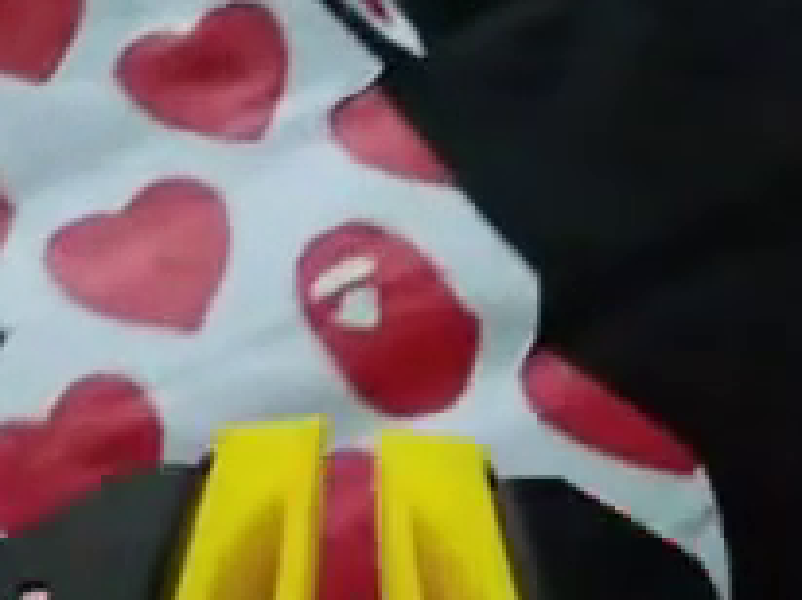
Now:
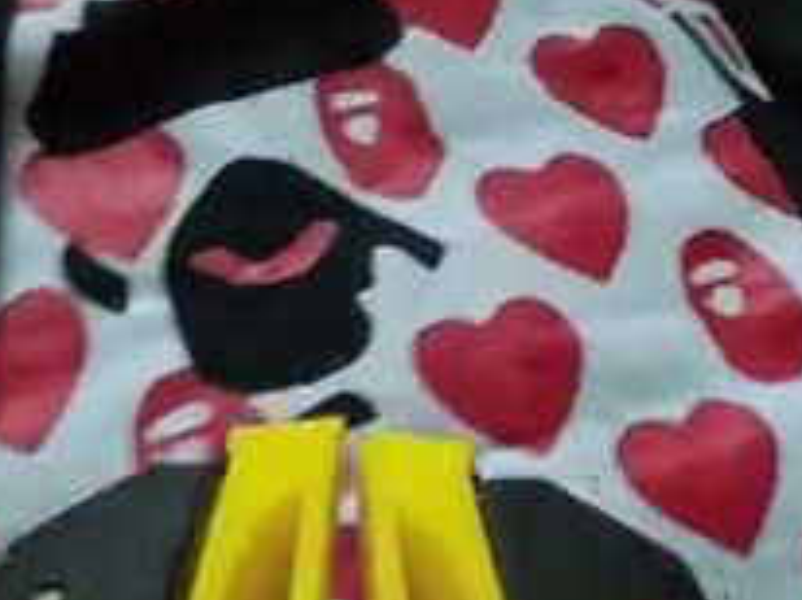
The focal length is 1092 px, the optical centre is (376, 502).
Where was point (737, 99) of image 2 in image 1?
[378, 62]
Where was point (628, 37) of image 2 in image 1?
[241, 16]
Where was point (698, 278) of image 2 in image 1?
[321, 293]
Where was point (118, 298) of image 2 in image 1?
out of view
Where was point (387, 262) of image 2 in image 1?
out of view
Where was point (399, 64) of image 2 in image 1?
out of view
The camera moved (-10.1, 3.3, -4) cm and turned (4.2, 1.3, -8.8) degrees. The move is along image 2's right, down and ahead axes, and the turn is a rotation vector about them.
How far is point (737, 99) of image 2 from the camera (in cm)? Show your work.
In image 1: (378, 62)
Lens distortion: too large to triangulate
Estimated depth ≈ 31.5 cm
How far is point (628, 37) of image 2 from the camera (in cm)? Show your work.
In image 1: (241, 16)
Lens distortion: too large to triangulate
Estimated depth ≈ 31.5 cm
